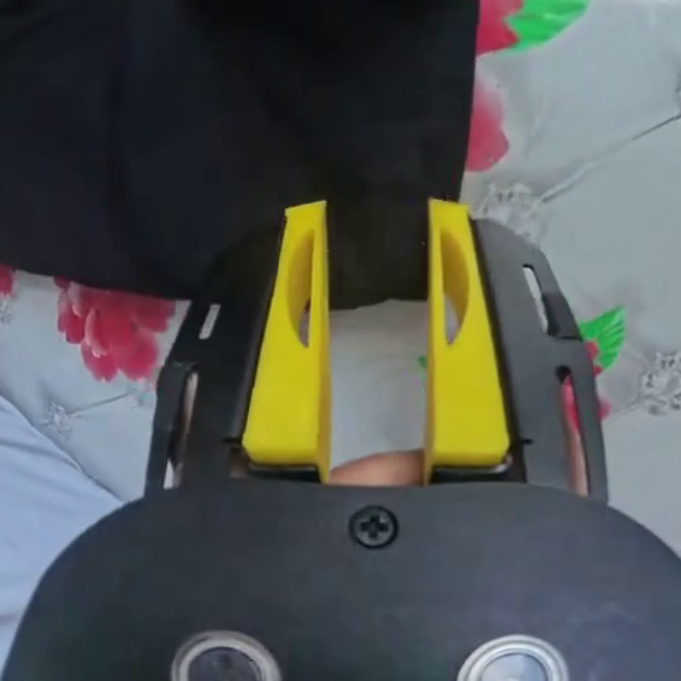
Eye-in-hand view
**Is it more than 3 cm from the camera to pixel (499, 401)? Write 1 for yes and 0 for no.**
1

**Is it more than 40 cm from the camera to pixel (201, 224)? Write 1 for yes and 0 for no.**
0

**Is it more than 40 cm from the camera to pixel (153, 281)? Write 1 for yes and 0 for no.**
0

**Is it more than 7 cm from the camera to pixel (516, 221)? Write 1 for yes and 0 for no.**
1

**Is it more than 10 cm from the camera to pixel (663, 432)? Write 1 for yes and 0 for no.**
1

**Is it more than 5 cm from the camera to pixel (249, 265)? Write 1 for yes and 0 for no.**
1

